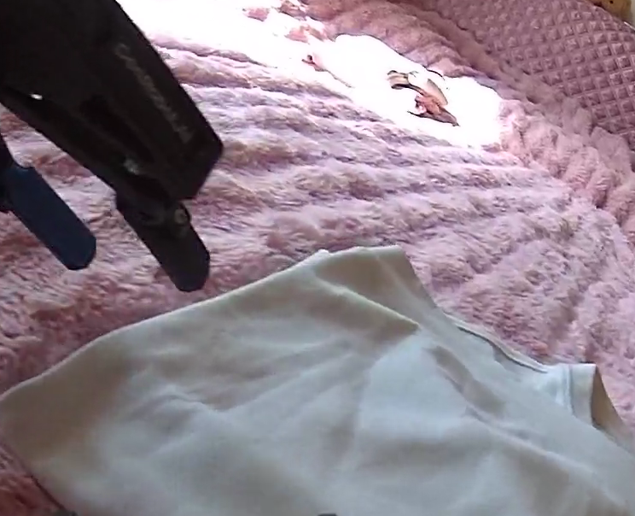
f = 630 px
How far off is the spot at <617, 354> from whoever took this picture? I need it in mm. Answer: 556 millimeters.
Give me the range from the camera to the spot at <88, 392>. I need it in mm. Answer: 217 millimeters.
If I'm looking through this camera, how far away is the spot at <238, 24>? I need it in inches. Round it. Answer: 50 inches.
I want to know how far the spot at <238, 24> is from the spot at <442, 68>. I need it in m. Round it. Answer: 0.62 meters.
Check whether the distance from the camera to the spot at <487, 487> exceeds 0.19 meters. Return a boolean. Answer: True
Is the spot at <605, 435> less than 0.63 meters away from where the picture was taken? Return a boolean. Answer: True
